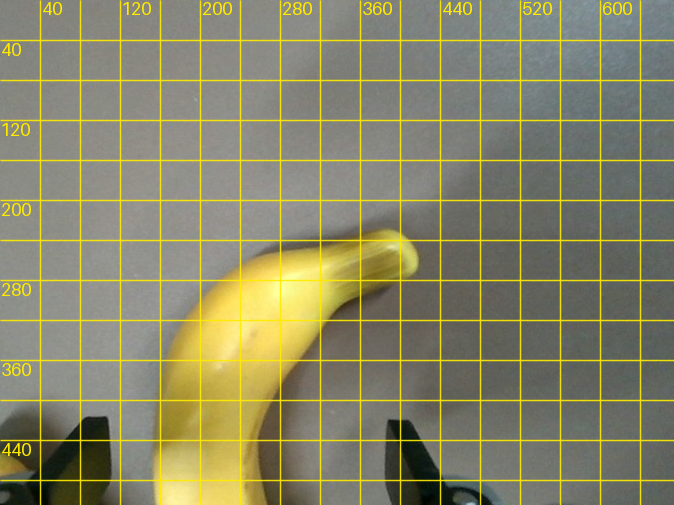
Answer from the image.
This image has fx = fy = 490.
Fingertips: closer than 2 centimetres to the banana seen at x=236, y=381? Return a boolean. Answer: False
